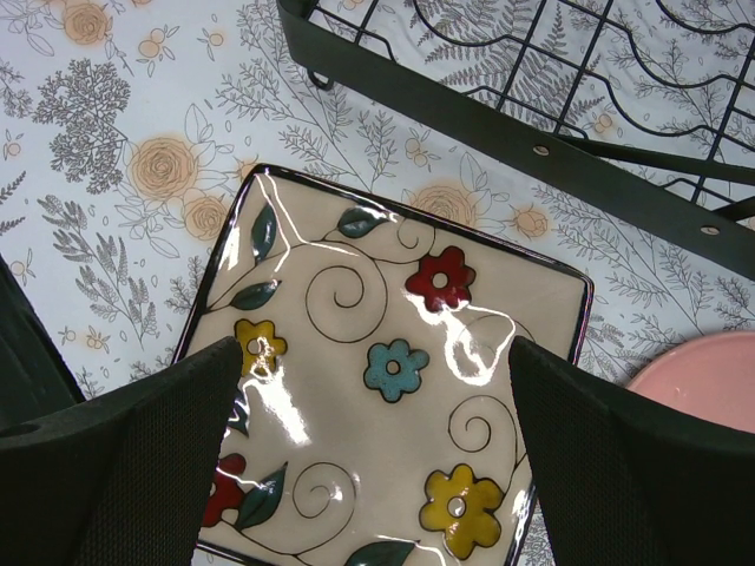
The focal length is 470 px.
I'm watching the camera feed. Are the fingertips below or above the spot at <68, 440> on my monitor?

above

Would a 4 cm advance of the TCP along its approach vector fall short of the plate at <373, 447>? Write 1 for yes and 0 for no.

0

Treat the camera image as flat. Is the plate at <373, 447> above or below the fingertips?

below

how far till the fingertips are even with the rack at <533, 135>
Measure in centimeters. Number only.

11.7

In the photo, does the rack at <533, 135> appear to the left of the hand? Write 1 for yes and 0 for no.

0

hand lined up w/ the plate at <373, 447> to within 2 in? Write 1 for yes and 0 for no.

0

